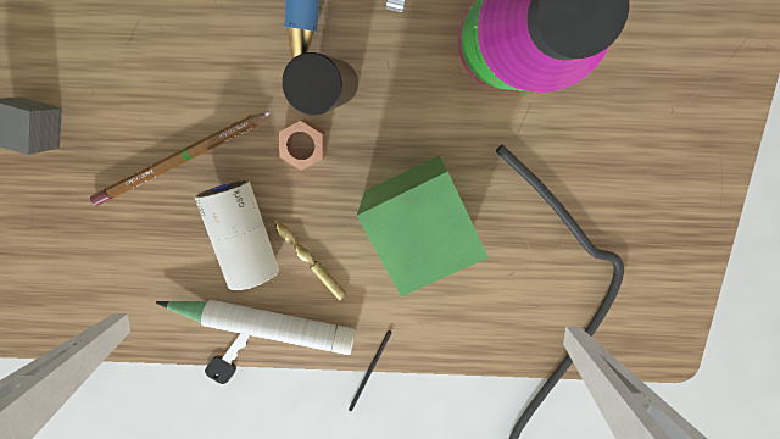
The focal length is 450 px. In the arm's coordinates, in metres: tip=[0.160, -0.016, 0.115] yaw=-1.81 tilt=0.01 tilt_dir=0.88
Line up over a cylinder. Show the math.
Cylinder: pixel (318, 83)
Spot straight below the gripper: (379, 174)
Offset right in the picture ≈ -0.025 m
Offset up in the picture ≈ 0.056 m
Picture right, in the arm's axes = (cos(yaw), sin(yaw)) = (cos(-1.81), sin(-1.81)) = (-0.237, -0.972)
Picture up, in the arm's axes = (-sin(yaw), cos(yaw)) = (0.972, -0.237)
Move = offset right · picture right + offset up · picture up = -0.025 · (-0.237, -0.972) + 0.056 · (0.972, -0.237) = (0.060, 0.011) m
New position = tip + move = (0.160, -0.016) + (0.060, 0.011) = (0.220, -0.005) m
Distance to move = √(0.060² + 0.011²) = 0.061 m
Lined up before moving (within 0.02 m)? 0.061 ≥ 0.02, so no
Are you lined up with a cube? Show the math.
Cube: pixel (419, 227)
Spot straight below the gripper: (379, 174)
Offset right in the picture ≈ 0.024 m
Offset up in the picture ≈ -0.017 m
Picture right, in the arm's axes = (cos(yaw), sin(yaw)) = (cos(-1.81), sin(-1.81)) = (-0.237, -0.972)
Picture up, in the arm's axes = (-sin(yaw), cos(yaw)) = (0.972, -0.237)
Move = offset right · picture right + offset up · picture up = 0.024 · (-0.237, -0.972) + (-0.017) · (0.972, -0.237) = (-0.022, -0.019) m
New position = tip + move = (0.160, -0.016) + (-0.022, -0.019) = (0.138, -0.035) m
Distance to move = √((-0.022)² + (-0.019)²) = 0.029 m
Lined up (within 0.02 m)? 0.029 ≥ 0.02, so no
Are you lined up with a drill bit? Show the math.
Drill bit: pixel (310, 260)
Spot straight below the gripper: (379, 174)
Offset right in the picture ≈ -0.044 m
Offset up in the picture ≈ -0.058 m
Picture right, in the arm's axes = (cos(yaw), sin(yaw)) = (cos(-1.81), sin(-1.81)) = (-0.237, -0.972)
Picture up, in the arm's axes = (-sin(yaw), cos(yaw)) = (0.972, -0.237)
Move = offset right · picture right + offset up · picture up = -0.044 · (-0.237, -0.972) + (-0.058) · (0.972, -0.237) = (-0.046, 0.057) m
New position = tip + move = (0.160, -0.016) + (-0.046, 0.057) = (0.114, 0.041) m
Distance to move = √((-0.046)² + 0.057²) = 0.073 m
Lined up (within 0.02 m)? 0.073 ≥ 0.02, so no
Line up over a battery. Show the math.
Battery: pixel (238, 234)
Spot straight below the gripper: (379, 174)
Offset right in the picture ≈ -0.082 m
Offset up in the picture ≈ -0.032 m
Picture right, in the arm's axes = (cos(yaw), sin(yaw)) = (cos(-1.81), sin(-1.81)) = (-0.237, -0.972)
Picture up, in the arm's axes = (-sin(yaw), cos(yaw)) = (0.972, -0.237)
Move = offset right · picture right + offset up · picture up = -0.082 · (-0.237, -0.972) + (-0.032) · (0.972, -0.237) = (-0.012, 0.087) m
New position = tip + move = (0.160, -0.016) + (-0.012, 0.087) = (0.148, 0.071) m
Distance to move = √((-0.012)² + 0.087²) = 0.088 m
Lined up before moving (within 0.02 m)? 0.088 ≥ 0.02, so no
